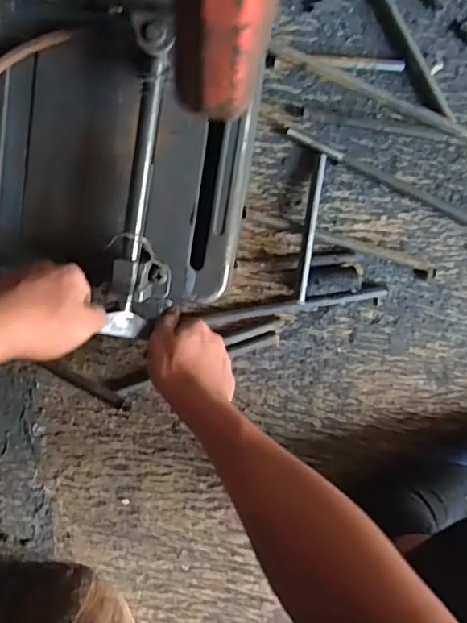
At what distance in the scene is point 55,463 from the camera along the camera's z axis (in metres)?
0.597

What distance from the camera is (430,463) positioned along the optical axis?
570 millimetres

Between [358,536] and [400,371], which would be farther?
[400,371]

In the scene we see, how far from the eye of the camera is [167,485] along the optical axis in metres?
0.611

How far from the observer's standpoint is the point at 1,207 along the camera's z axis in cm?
49.5

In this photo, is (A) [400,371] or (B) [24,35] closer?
(B) [24,35]

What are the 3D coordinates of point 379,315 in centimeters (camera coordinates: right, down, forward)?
(15.6, 0.5, 59.2)

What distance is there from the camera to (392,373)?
1.967 ft

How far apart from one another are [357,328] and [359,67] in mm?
264

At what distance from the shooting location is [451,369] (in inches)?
23.74

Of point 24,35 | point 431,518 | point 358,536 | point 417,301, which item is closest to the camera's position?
point 358,536

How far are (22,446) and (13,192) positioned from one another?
0.931ft

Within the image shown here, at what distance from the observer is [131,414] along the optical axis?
59.5 centimetres

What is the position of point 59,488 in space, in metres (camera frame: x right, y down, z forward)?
(-0.199, 0.203, 0.602)

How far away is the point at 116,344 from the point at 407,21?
0.446 meters

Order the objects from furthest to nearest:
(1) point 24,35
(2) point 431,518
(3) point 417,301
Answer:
(3) point 417,301 > (2) point 431,518 > (1) point 24,35

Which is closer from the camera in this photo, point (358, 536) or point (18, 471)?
point (358, 536)

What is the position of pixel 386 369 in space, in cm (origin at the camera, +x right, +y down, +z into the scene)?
(16.6, 6.3, 59.9)

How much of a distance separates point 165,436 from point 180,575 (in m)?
0.174

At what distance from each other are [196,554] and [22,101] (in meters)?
0.517

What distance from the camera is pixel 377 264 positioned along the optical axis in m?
0.586

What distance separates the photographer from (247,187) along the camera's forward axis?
57.0cm

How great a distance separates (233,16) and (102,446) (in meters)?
0.525
